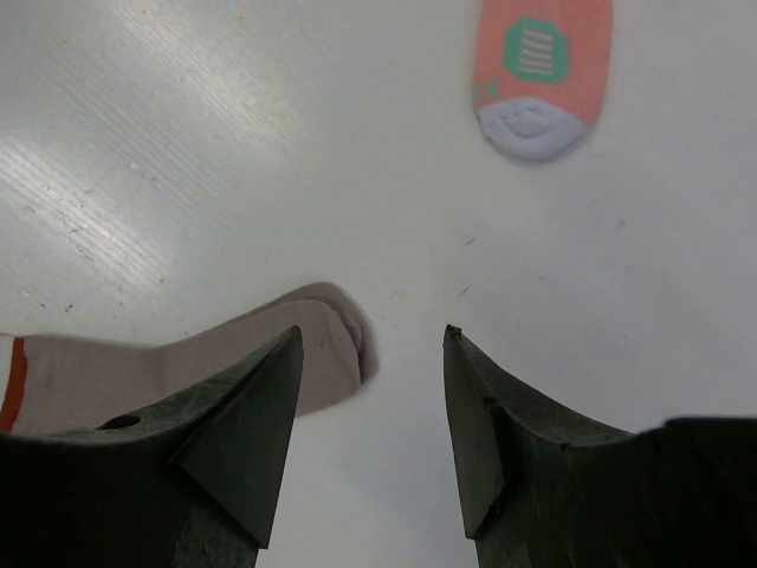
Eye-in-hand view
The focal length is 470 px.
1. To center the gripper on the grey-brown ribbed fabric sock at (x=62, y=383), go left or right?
Hmm, left.
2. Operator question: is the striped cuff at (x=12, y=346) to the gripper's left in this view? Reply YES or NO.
YES
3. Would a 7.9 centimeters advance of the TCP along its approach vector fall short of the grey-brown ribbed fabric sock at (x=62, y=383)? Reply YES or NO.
NO
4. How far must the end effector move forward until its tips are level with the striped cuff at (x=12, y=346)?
That'd be 7.7 centimeters.
